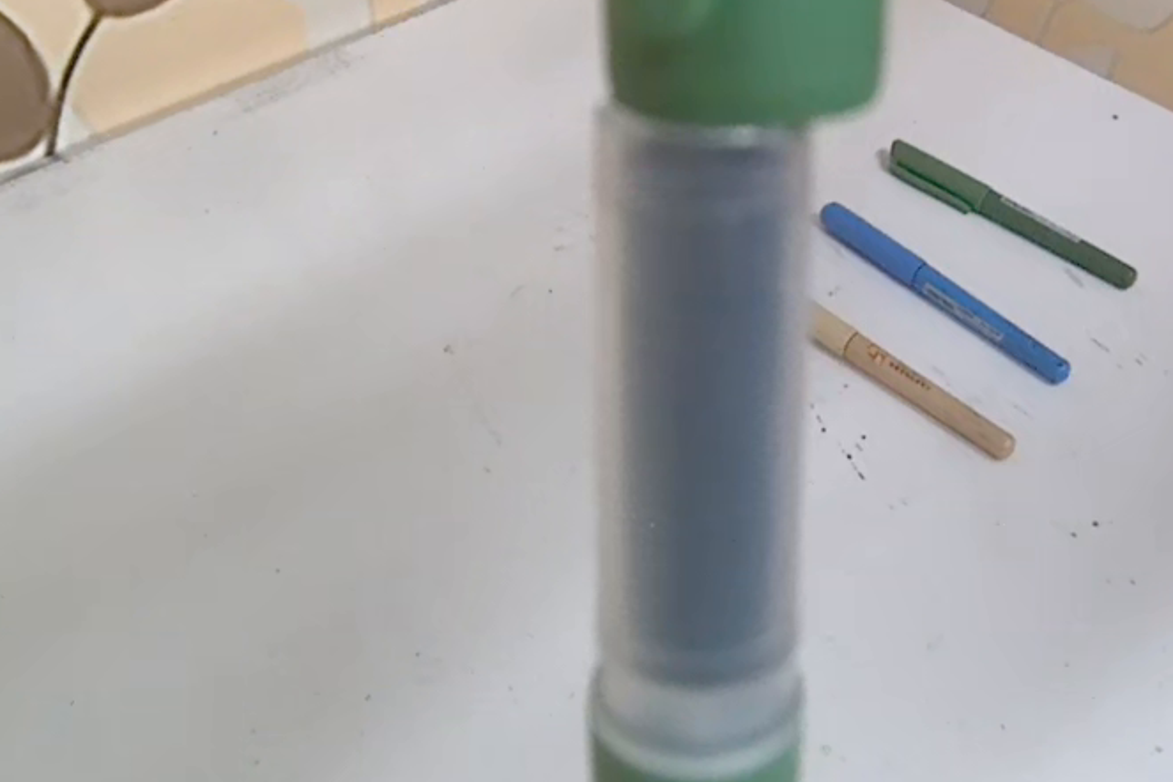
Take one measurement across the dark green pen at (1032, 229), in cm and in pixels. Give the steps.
Actual span ≈ 13.5 cm
Edge pixels: (887, 152), (1132, 282)
Span in the image = √((1132 - 887)² + (282 - 152)²) = 277 px
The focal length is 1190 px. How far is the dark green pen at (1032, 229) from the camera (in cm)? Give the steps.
Distance from the camera = focal length × actual span / span in the image = 1190 × 13.5 / 277 = 58.0 cm
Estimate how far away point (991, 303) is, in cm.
54.8
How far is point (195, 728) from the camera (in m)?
0.376
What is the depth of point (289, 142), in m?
0.601
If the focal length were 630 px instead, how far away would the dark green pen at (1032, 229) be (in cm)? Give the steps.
Distance from the camera = focal length × actual span / span in the image = 630 × 13.5 / 277 = 30.7 cm
